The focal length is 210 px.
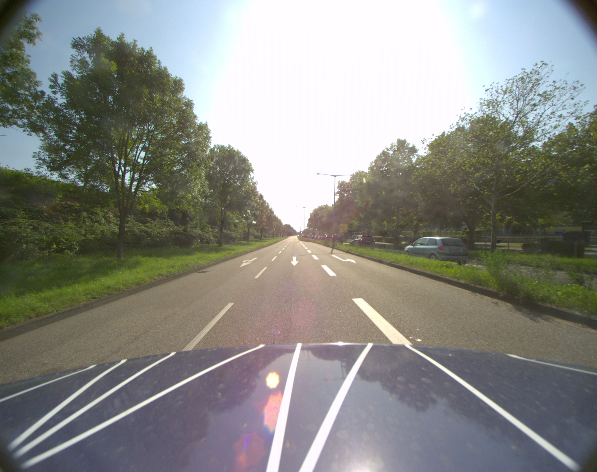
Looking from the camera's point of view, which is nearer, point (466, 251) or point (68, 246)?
point (466, 251)

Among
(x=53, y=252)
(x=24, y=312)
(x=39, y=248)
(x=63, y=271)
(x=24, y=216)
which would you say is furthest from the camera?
(x=24, y=216)

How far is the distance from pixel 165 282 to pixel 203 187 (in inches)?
250

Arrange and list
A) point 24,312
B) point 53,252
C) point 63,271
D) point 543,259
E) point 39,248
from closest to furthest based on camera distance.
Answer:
point 24,312 < point 63,271 < point 39,248 < point 53,252 < point 543,259

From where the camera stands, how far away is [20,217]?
11.1 m

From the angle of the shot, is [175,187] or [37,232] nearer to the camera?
[175,187]

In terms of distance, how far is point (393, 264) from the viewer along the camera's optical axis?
992 cm

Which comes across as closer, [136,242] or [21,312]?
[21,312]

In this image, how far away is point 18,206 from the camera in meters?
12.0

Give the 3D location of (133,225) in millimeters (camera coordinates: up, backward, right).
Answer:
(1145, -18478, -14633)

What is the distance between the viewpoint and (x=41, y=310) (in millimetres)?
4283

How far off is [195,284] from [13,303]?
3946mm

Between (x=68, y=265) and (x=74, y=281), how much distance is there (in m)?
4.26

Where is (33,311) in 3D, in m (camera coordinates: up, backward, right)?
(-1.43, -4.14, -5.26)

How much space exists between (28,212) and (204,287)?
13.3 meters

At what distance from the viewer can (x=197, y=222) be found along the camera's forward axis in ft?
90.3

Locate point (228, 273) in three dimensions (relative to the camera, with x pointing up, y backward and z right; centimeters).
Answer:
(-165, -992, -339)

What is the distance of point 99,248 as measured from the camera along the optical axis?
12.3 meters

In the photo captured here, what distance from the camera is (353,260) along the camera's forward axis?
13668 mm

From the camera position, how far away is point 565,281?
15.2 feet

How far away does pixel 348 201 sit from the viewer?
137 ft

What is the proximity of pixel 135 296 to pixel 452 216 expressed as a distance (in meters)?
33.4

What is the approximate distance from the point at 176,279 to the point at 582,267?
1813cm
